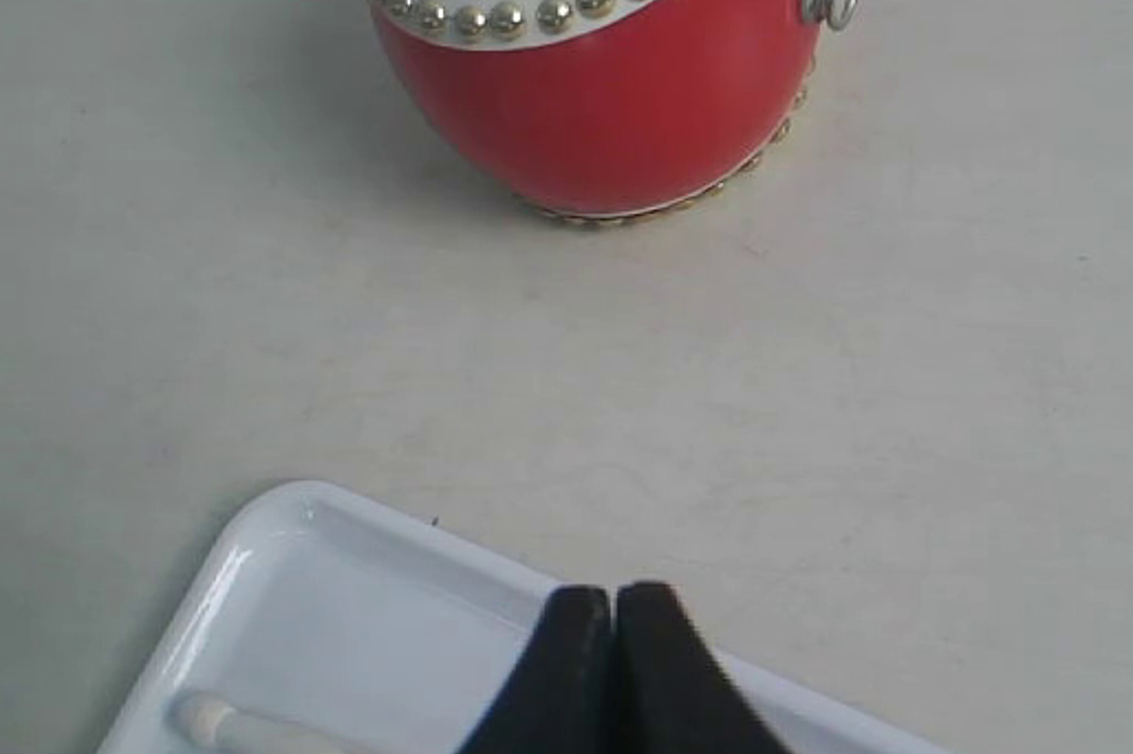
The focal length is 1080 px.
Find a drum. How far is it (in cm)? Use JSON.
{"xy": [602, 38], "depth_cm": 29.3}
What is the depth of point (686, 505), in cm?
31.2
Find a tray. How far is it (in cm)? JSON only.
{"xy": [338, 616], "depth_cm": 33.4}
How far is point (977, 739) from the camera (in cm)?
26.3
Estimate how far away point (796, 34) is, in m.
0.320
